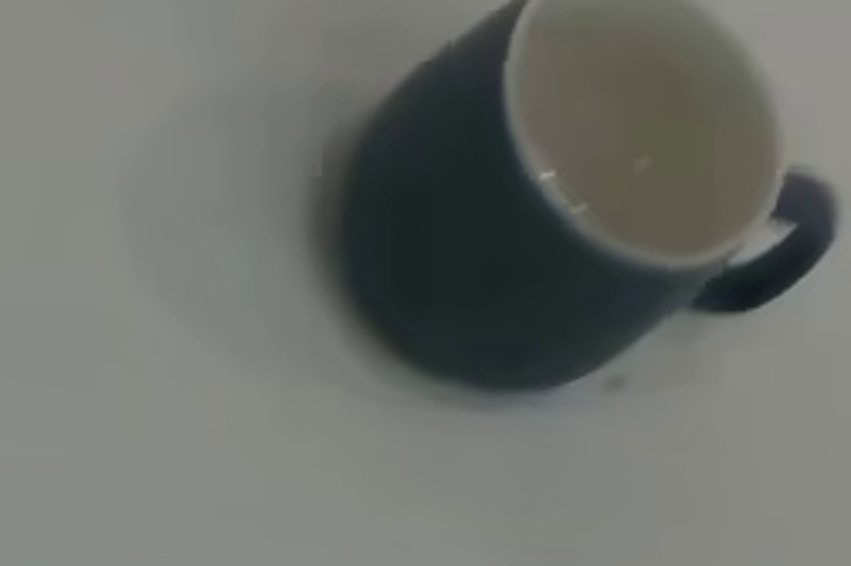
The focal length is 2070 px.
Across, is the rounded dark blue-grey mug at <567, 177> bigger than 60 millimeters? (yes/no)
yes
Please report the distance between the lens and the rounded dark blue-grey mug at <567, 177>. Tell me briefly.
The rounded dark blue-grey mug at <567, 177> appears at a camera distance of 497 millimeters.
